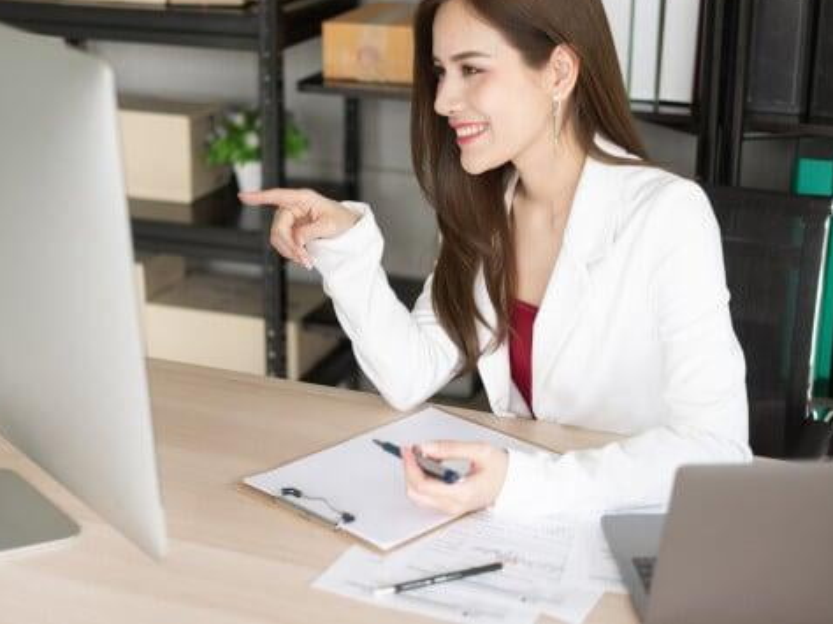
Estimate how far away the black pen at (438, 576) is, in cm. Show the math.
Opposite edges: (372, 593), (503, 565)
Actual size parallel to the image plane ≈ 12.3 cm
Apparent size = √((503 - 372)² + (593 - 565)²) = 134 px
Focal length ≈ 1470 px
Depth = focal length · actual size / apparent size = 1470 · 12.3 / 134 = 134.9 cm
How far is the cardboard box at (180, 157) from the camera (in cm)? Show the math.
Opposite edges: (124, 171), (230, 172)
Actual size parallel to the image plane ≈ 21.7 cm
Apparent size = √((230 - 124)² + (172 - 171)²) = 106 px
Depth = focal length · actual size / apparent size = 1470 · 21.7 / 106 = 300.9 cm
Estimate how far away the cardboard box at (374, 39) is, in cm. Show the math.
Opposite edges: (321, 43), (413, 43)
Actual size parallel to the image plane ≈ 16.8 cm
Apparent size = 413 - 321 = 92 px
Depth = focal length · actual size / apparent size = 1470 · 16.8 / 92 = 268.4 cm
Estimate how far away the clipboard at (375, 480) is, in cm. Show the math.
Opposite edges: (243, 481), (541, 449)
Actual size parallel to the image plane ≈ 31.6 cm
Apparent size = √((541 - 243)² + (481 - 449)²) = 300 px
Depth = focal length · actual size / apparent size = 1470 · 31.6 / 300 = 154.8 cm
